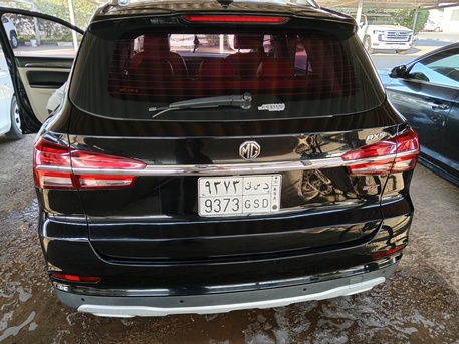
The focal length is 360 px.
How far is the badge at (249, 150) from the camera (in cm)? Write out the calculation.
Edges: (238, 150), (260, 150)
Actual span ≈ 7.9 cm
Apparent span = 260 − 238 = 22 px
Distance from the camera = focal length × actual span ÷ apparent span = 360 × 7.9 ÷ 22 = 129.3 cm
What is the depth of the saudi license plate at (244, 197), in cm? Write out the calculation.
Edges: (197, 197), (280, 193)
Actual span ≈ 31.4 cm
Apparent span = √((280 − 197)² + (197 − 193)²) = 83 px
Distance from the camera = focal length × actual span ÷ apparent span = 360 × 31.4 ÷ 83 = 136.2 cm
